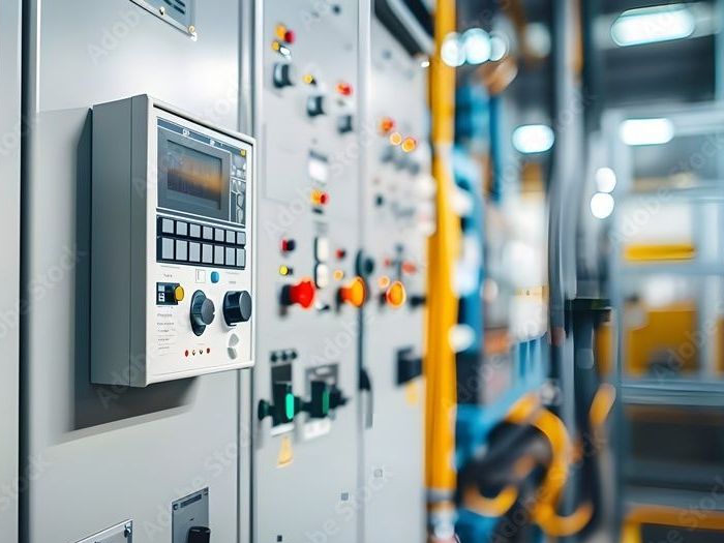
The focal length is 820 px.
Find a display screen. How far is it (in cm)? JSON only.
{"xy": [194, 175], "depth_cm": 90.4}
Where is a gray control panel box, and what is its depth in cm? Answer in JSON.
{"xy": [170, 246], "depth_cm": 85.2}
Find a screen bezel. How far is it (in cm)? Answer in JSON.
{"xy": [184, 198], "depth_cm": 88.6}
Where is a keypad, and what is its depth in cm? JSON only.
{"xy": [200, 244], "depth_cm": 89.6}
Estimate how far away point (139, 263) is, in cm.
82.4
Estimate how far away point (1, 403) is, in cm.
75.1
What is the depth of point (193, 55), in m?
0.985
